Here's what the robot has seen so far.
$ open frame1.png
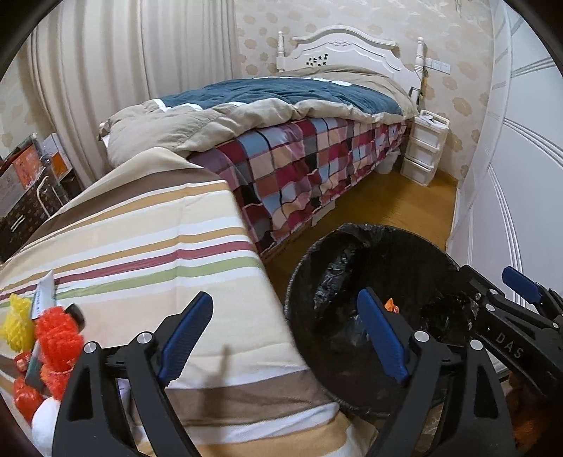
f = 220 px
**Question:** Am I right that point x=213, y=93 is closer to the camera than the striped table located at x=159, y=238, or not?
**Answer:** no

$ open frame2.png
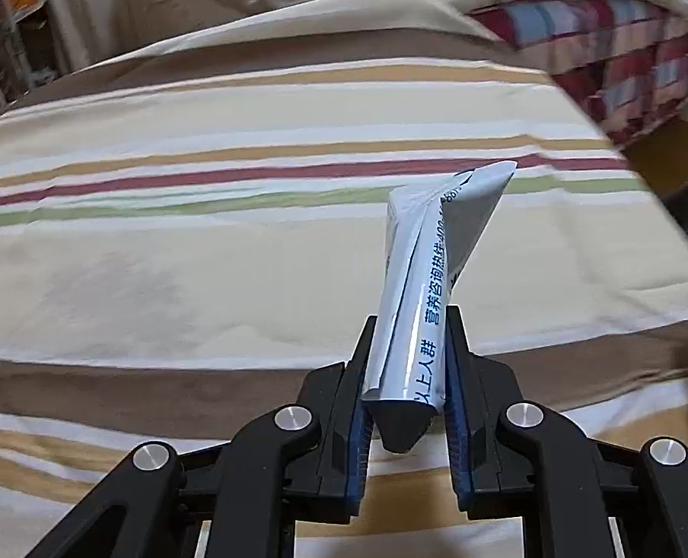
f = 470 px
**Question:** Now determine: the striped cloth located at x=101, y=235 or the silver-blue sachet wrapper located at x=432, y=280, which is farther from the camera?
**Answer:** the striped cloth

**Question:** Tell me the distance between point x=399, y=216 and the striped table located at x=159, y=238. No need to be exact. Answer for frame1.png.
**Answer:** 1.31 m

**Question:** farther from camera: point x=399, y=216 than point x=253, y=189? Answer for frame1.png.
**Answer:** yes

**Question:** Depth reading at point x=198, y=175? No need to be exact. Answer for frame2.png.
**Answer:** 0.26 m

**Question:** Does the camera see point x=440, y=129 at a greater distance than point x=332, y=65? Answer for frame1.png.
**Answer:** no

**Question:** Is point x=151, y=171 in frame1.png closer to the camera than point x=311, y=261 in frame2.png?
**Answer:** no

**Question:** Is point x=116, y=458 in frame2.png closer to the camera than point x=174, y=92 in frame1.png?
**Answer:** yes

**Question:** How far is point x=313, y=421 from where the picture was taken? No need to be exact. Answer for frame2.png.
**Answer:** 0.08 m

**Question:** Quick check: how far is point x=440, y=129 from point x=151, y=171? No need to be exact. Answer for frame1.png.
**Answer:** 1.71 m

